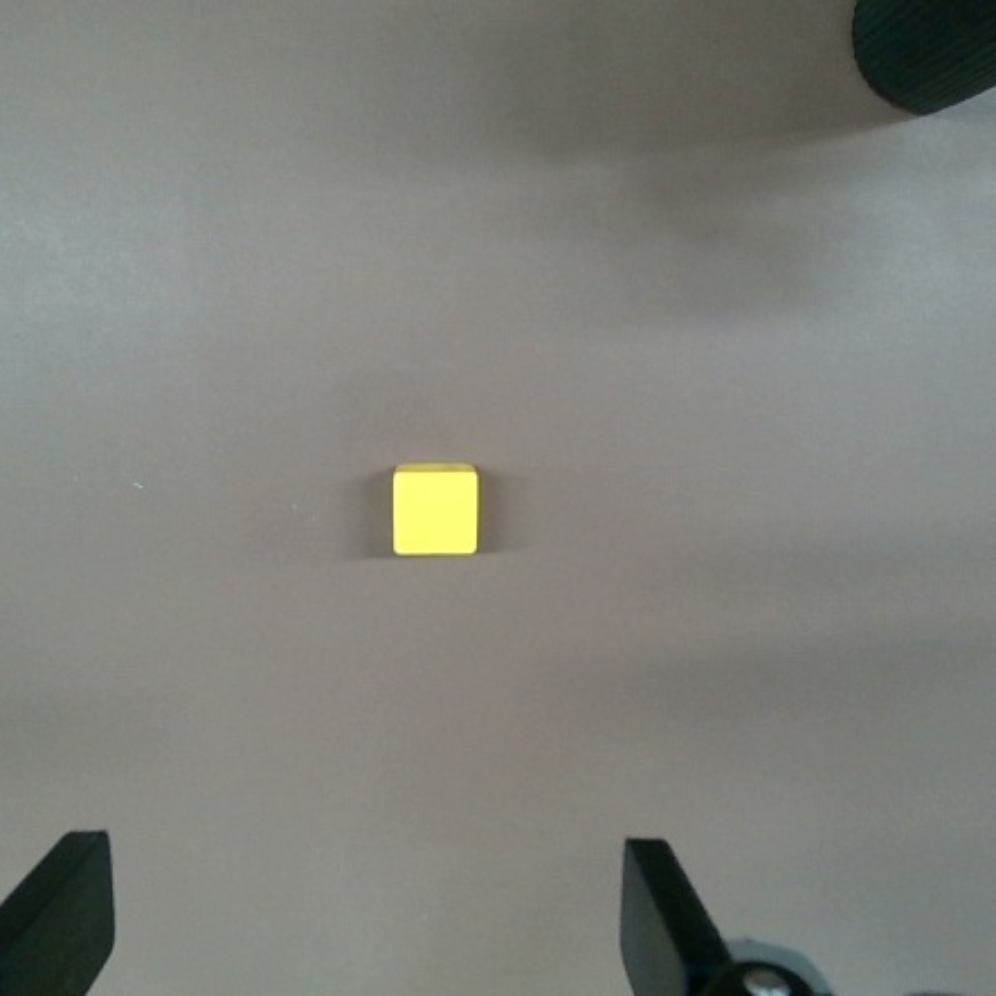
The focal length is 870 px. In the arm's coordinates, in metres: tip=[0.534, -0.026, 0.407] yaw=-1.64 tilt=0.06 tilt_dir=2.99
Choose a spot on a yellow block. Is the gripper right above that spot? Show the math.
Yellow block: at (435, 495)
Going straight down, the gripper lands at: (411, 540)
Error right in the image ≈ 0.014 m
Error up in the image ≈ 0.026 m
Image right, in the arm's axes = (cos(yaw), sin(yaw)) = (cos(-1.64), sin(-1.64)) = (-0.069, -0.998)
Image up, in the arm's axes = (-sin(yaw), cos(yaw)) = (0.998, -0.069)
Move = error right × image right + error up × image up = 0.014 × (-0.069, -0.998) + 0.026 × (0.998, -0.069) = (0.025, -0.016) m
Goal = tip + move = (0.534, -0.026) + (0.025, -0.016) = (0.559, -0.042) m
Distance to move = √(0.025² + (-0.016)²) = 0.030 m
Lined up (within 0.02 m)? 0.030 ≥ 0.02, so no
